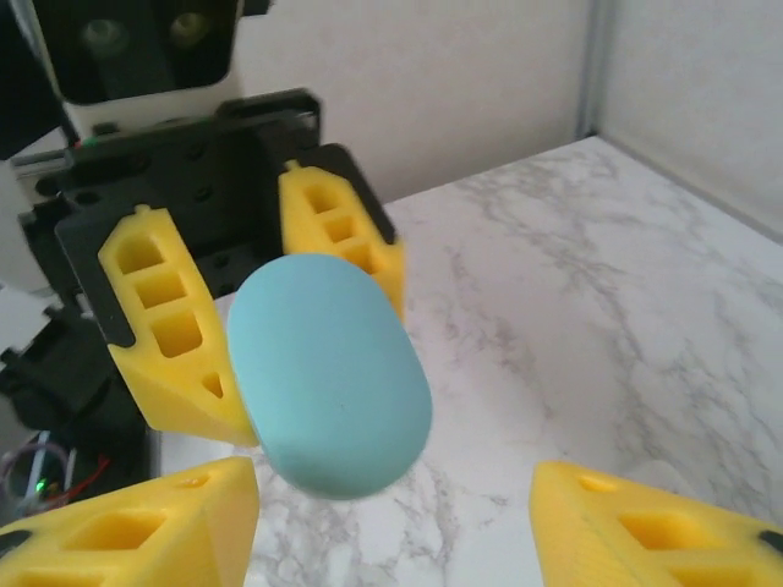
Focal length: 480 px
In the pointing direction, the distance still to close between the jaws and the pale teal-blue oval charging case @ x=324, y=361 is 22mm.
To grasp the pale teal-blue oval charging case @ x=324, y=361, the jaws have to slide left.
